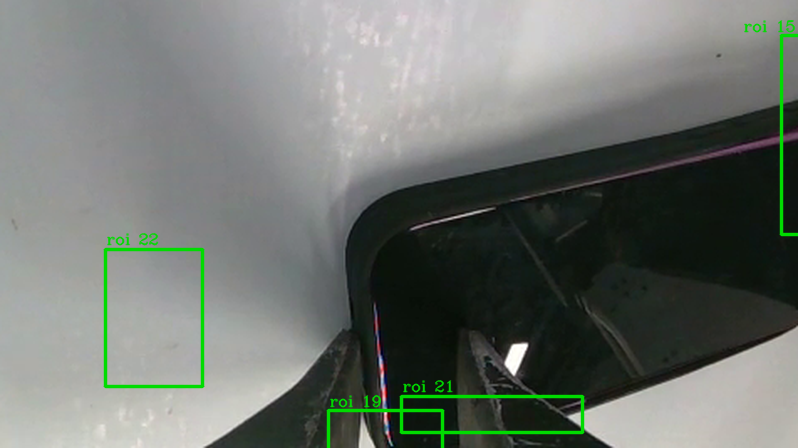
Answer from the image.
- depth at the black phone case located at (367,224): 0.136 metres
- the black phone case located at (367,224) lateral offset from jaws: left by 0.009 metres
